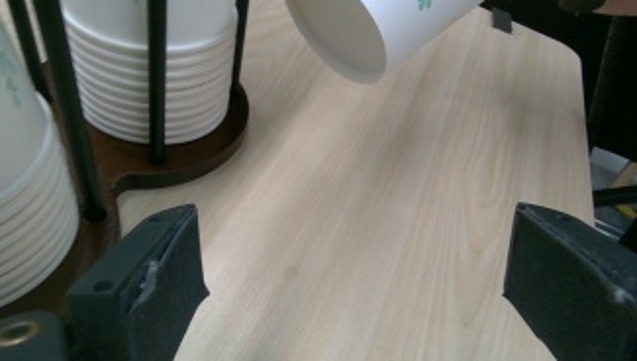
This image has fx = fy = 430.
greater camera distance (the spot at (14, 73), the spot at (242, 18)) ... The spot at (242, 18)
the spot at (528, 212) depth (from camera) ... 3.5 inches
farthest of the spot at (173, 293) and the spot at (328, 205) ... The spot at (328, 205)
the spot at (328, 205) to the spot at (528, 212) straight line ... 5.3 inches
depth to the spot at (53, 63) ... 4.6 inches
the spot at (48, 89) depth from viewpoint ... 7.9 inches
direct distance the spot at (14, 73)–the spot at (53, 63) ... 0.4 inches
